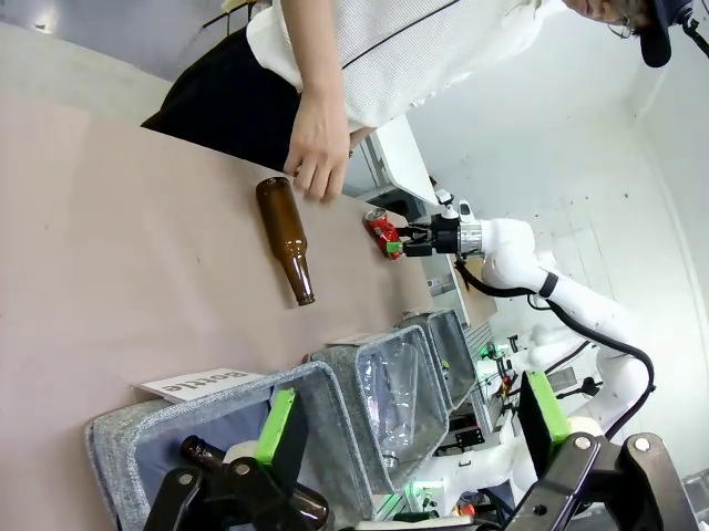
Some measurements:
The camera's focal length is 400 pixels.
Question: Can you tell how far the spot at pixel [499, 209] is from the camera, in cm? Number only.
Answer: 377.1

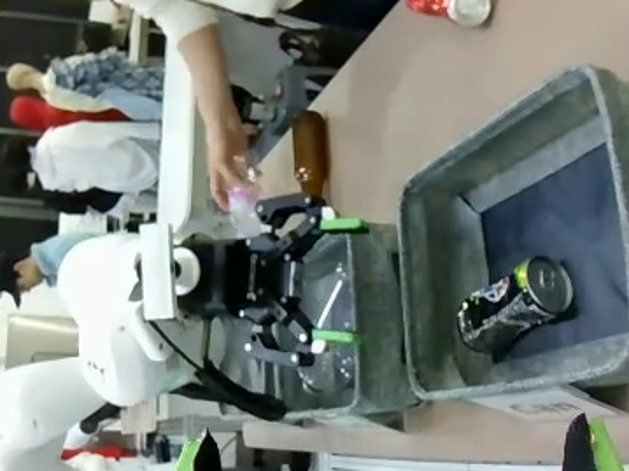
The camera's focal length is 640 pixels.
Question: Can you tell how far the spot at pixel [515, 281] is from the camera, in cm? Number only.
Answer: 50.3

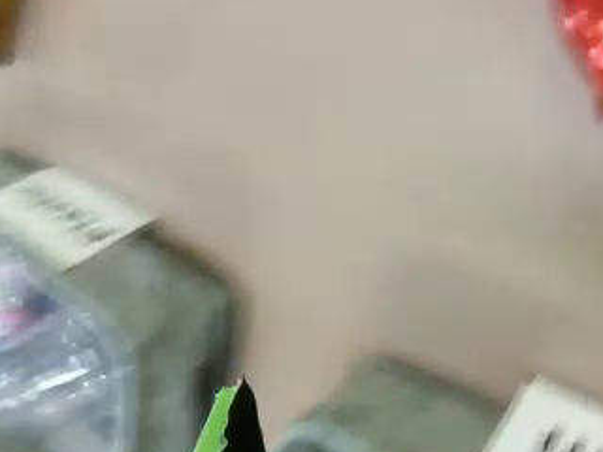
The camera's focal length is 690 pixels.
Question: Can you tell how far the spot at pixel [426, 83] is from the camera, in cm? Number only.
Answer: 33.0

